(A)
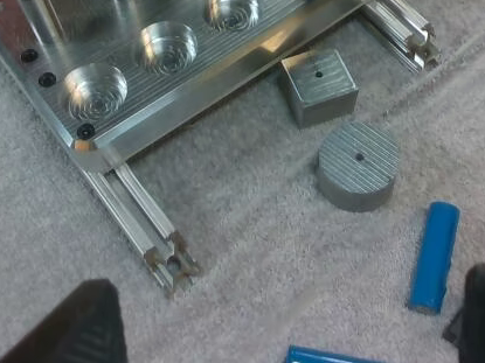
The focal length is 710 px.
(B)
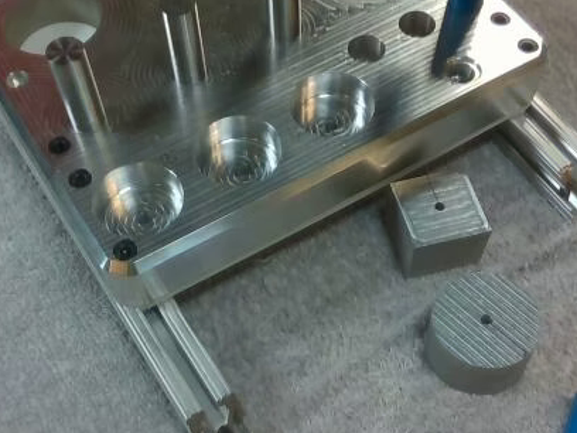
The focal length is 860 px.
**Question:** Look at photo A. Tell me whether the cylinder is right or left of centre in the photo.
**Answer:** right

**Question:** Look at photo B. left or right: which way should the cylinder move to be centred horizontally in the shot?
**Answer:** right

